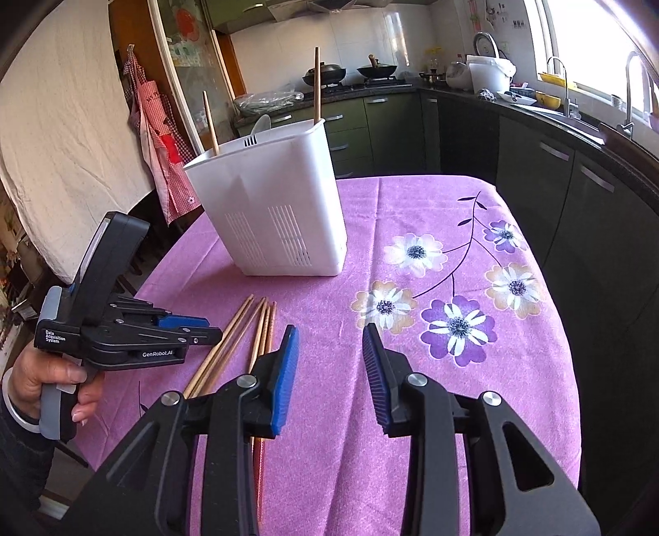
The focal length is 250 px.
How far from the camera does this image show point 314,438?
0.161 m

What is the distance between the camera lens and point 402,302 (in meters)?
0.235

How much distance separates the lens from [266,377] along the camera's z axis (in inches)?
3.25

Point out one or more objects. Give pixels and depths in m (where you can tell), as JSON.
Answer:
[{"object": "white spoon", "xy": [262, 124]}, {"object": "white slotted utensil holder", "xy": [280, 223], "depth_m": 0.237}, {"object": "purple flowered tablecloth", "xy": [412, 198], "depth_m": 0.365}, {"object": "hanging red checked apron", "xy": [157, 124], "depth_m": 0.868}]

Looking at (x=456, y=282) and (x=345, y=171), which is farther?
(x=345, y=171)

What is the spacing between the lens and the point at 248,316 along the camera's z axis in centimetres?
26.6

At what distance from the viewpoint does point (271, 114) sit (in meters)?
1.425

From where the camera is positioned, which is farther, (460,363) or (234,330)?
(234,330)

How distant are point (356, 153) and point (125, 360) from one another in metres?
1.806

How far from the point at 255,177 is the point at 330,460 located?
0.768 feet

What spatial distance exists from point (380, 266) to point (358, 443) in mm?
183

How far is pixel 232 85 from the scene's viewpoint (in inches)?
57.98

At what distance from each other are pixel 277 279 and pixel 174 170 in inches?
44.07

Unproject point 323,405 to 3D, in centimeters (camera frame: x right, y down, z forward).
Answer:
(-0.3, 10.5, 18.1)

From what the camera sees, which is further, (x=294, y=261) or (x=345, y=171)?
(x=345, y=171)

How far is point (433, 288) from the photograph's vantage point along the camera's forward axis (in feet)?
0.780

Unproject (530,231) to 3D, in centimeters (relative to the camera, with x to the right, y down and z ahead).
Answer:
(74.9, -14.8, 70.7)

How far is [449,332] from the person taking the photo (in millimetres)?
200
